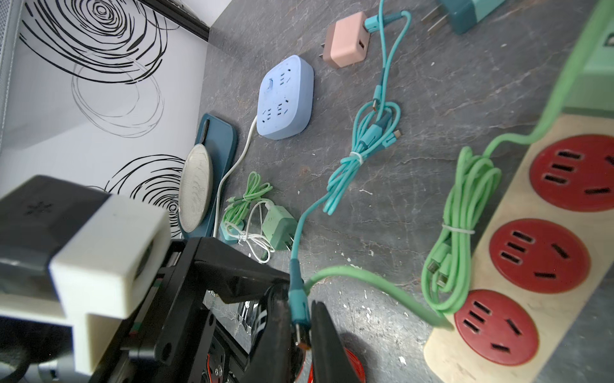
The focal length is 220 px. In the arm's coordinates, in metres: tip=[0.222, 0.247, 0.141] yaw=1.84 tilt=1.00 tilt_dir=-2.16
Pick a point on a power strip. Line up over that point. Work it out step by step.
Power strip: at (553, 310)
Where the gripper would land: (411, 280)
Gap right in the image ≈ 0.078 m
Gap up in the image ≈ -0.002 m
Image right, in the arm's axes = (cos(yaw), sin(yaw)) = (cos(1.84), sin(1.84)) = (-0.266, 0.964)
Image up, in the arm's axes = (-sin(yaw), cos(yaw)) = (-0.964, -0.266)
Move = gap right × image right + gap up × image up = 0.078 × (-0.266, 0.964) + (-0.002) × (-0.964, -0.266) = (-0.019, 0.076) m
New position = tip + move = (0.222, 0.247) + (-0.019, 0.076) = (0.203, 0.323) m
Length of the move = √((-0.019)² + 0.076²) = 0.078 m
Lined up to begin with (within 0.02 m)? 0.078 ≥ 0.02, so no
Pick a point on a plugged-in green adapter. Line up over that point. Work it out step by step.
Plugged-in green adapter: at (280, 224)
Where the gripper would land: (411, 280)
Gap right in the image ≈ -0.146 m
Gap up in the image ≈ 0.052 m
Image right, in the arm's axes = (cos(yaw), sin(yaw)) = (cos(1.84), sin(1.84)) = (-0.266, 0.964)
Image up, in the arm's axes = (-sin(yaw), cos(yaw)) = (-0.964, -0.266)
Move = gap right × image right + gap up × image up = -0.146 × (-0.266, 0.964) + 0.052 × (-0.964, -0.266) = (-0.011, -0.155) m
New position = tip + move = (0.222, 0.247) + (-0.011, -0.155) = (0.211, 0.092) m
Length of the move = √((-0.011)² + (-0.155)²) = 0.155 m
Lined up to begin with (within 0.02 m)? 0.155 ≥ 0.02, so no
